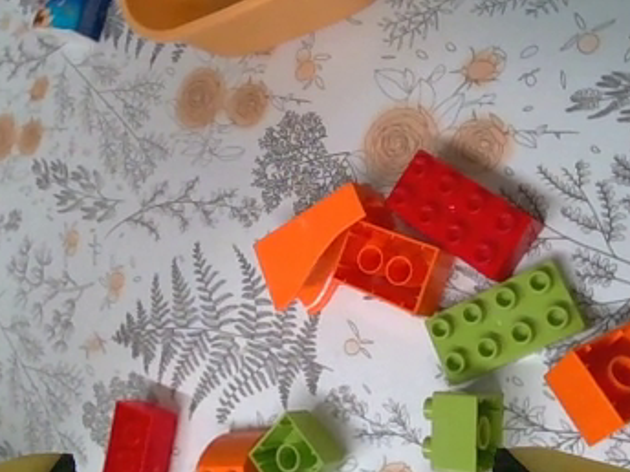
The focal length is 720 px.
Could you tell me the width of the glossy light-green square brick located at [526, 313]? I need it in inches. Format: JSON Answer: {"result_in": 1.2}
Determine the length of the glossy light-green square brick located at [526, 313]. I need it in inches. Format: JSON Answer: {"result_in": 2.5}
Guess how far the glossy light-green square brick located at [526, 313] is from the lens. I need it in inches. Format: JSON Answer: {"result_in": 11.8}
